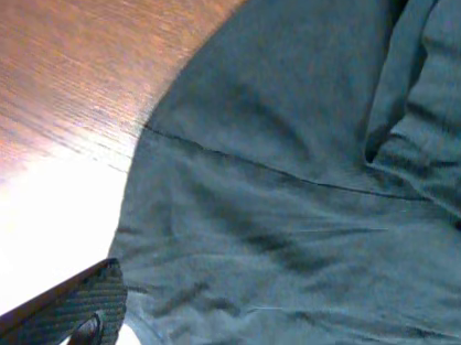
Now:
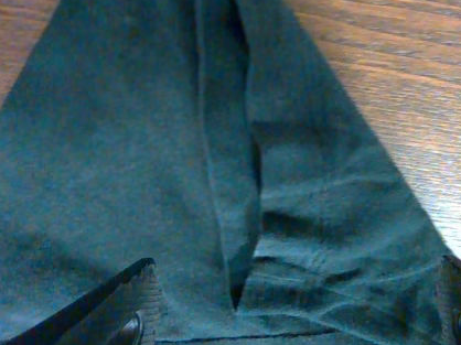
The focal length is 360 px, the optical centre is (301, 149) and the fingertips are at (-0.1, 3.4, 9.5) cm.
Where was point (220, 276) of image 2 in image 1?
[359, 143]
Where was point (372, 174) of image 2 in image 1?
out of view
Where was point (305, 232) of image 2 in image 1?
[431, 124]
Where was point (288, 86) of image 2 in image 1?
[455, 19]
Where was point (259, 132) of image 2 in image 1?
[428, 44]
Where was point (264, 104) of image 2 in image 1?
[436, 26]
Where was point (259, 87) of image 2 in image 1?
[438, 14]
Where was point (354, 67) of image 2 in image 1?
out of view
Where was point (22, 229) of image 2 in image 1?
[239, 78]
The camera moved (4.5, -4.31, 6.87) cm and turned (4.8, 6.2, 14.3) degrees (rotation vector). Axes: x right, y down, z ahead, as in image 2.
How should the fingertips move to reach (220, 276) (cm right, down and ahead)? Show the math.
In image 1: (359, 143)
Lens distortion: small
Corrected for the turn = (359, 143) rotated by (-4.8, -6.2, -14.3) degrees = (320, 164)
Shift in y = 164 - 276 = -112 px
Pixels from centre = 164 - 149 = 15 px
Depth = (focal length * move down - pixels from centre * move ahead) / shift = (360 * (-4.31) - 15 * 6.87) / (-112) = (-1551.6 - 103.05) / (-112) = -1654.65 / (-112) = 14.8 cm
Right of the camera = (x - centre x) * depth / focal length = (220 - 301) * 14.8 / 360 = -3.3 cm
Down from the camera = (y - centre y) * depth / focal length = (276 - 149) * 14.8 / 360 = 5.2 cm
From the fingertips = (right, down, depth) - fingertips = (-3.3, 5.2, 14.8) - (-0.1, 3.4, 9.5) = (-3.2, 1.8, 5.3) cm
Between the fingers? no
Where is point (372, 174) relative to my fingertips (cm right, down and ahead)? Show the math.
In image 1: out of view, so can't triangulate
Depth by eye ~ 13.8 cm
Right of the camera = (x - centre x) * depth / focal length = (372 - 301) * 13.8 / 360 = 2.7 cm
Down from the camera = (y - centre y) * depth / focal length = (174 - 149) * 13.8 / 360 = 1.0 cm
From the fingertips = (right, down, depth) - fingertips = (2.7, 1.0, 13.8) - (-0.1, 3.4, 9.5) = (2.8, -2.4, 4.3) cm
Between the fingers? no
